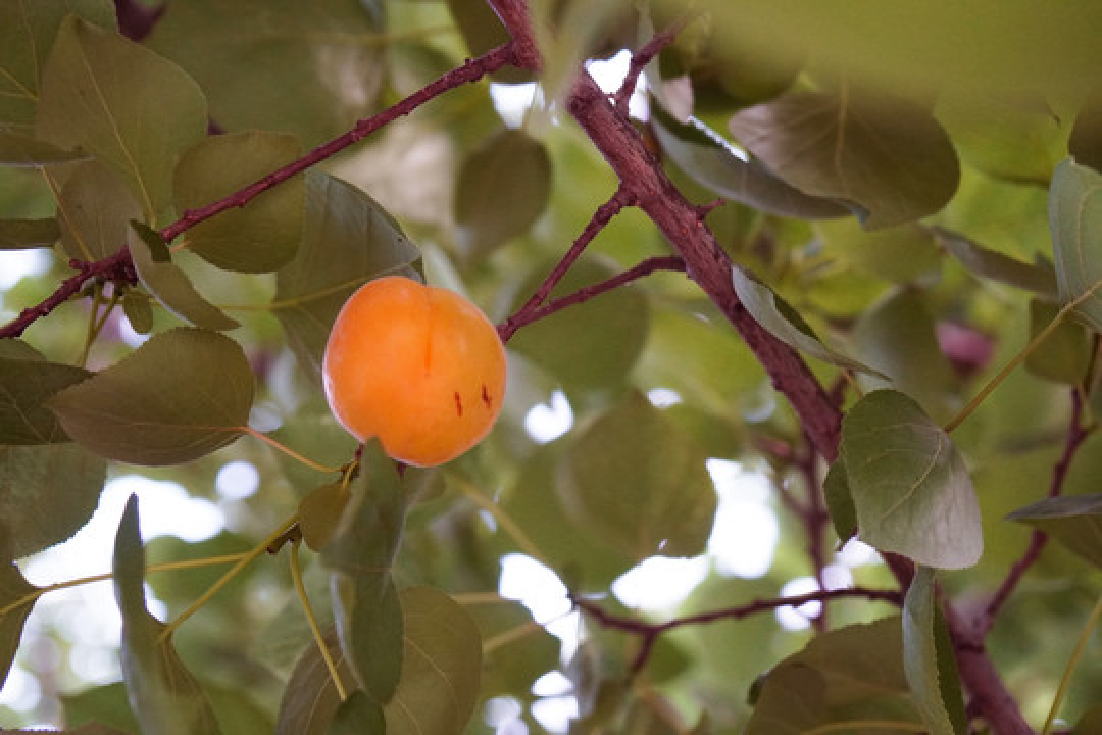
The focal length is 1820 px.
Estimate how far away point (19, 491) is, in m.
0.48
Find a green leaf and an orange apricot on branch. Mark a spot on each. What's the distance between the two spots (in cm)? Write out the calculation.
Green leaf: at (370, 574), depth ≈ 39.3 cm
Orange apricot on branch: at (415, 370), depth ≈ 44.0 cm
Gap in the image plane ≈ 4.4 cm
Depth gap = 44.0 - 39.3 = 4.7 cm
Straight-line distance = √(gap in the image plane² + depth gap²) = √(4.4² + 4.7²) = 6.4 cm
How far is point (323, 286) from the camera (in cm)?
50.4
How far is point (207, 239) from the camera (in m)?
0.47
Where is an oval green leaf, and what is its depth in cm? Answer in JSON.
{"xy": [162, 401], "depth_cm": 44.6}
